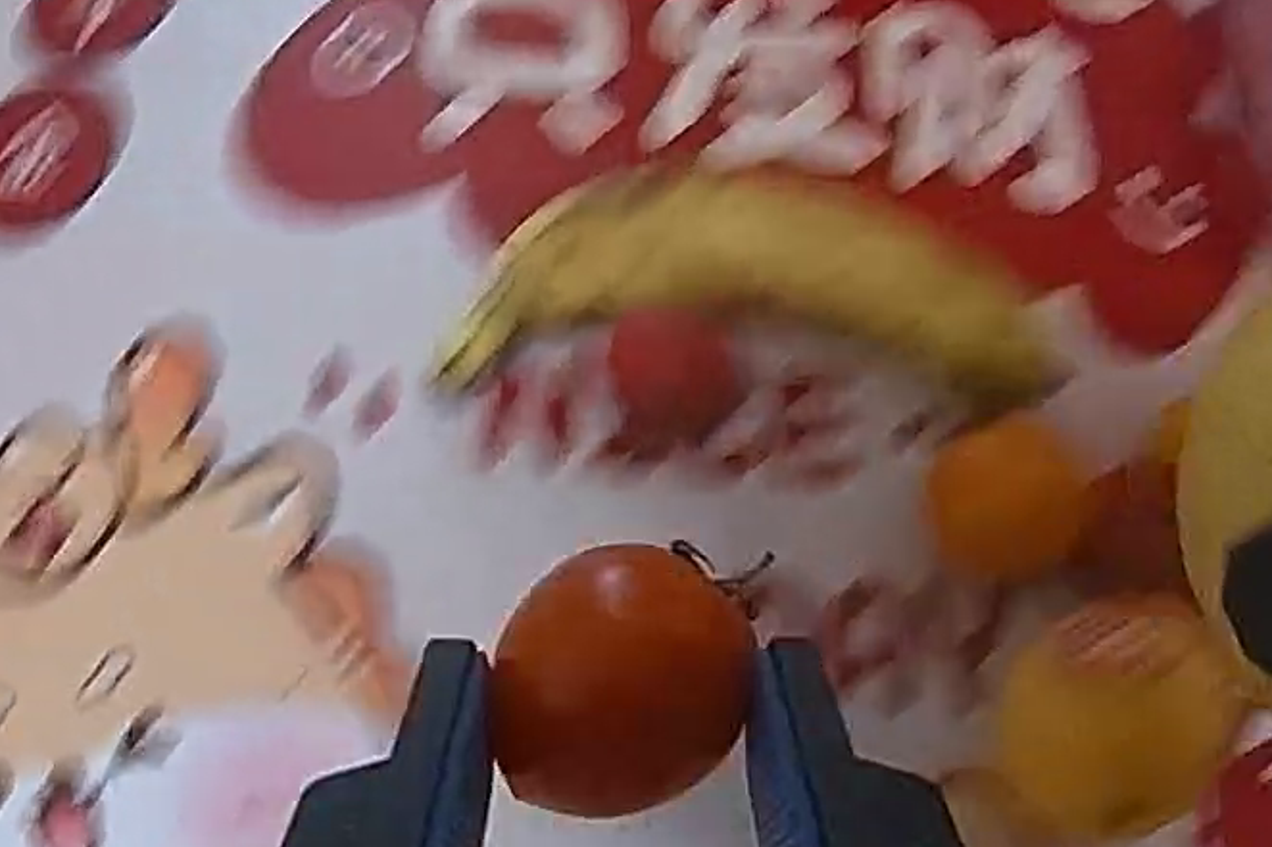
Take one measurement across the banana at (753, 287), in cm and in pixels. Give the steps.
Actual size: about 14.0 cm
Edge pixels: (484, 275), (1036, 301)
Apparent size = sqrt((1036 - 484)^2 + (301 - 275)^2) = 553 px
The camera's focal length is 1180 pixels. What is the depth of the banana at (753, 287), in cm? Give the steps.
Depth = focal length * actual size / apparent size = 1180 * 14.0 / 553 = 29.9 cm
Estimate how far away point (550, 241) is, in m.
0.29
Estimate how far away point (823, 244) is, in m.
0.28
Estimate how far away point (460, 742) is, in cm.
10.0
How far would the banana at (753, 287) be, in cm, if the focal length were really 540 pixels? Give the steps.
Depth = focal length * actual size / apparent size = 540 * 14.0 / 553 = 13.7 cm
